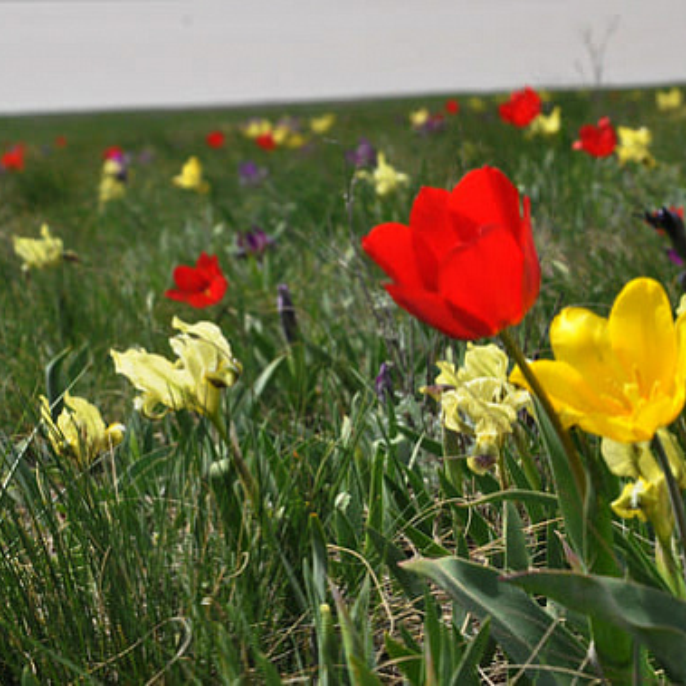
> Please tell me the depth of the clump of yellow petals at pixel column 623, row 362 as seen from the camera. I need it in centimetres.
approximately 44.6 centimeters
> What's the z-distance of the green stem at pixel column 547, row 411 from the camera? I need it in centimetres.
approximately 43.0 centimeters
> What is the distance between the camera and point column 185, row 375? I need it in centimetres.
approximately 60.5 centimeters
